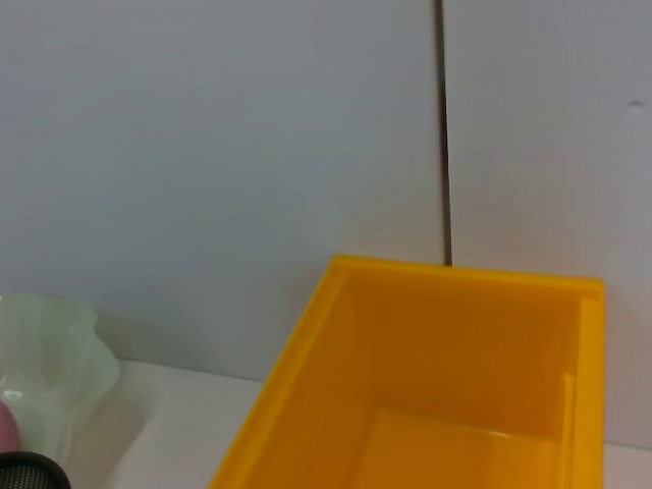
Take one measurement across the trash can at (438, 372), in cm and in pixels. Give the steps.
Real span: about 14.4 cm
Edges: (271, 372), (604, 372)
Span in the image = 604 - 271 = 333 px
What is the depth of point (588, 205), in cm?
28.5
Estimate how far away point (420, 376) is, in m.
0.370
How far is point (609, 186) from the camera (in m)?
0.277
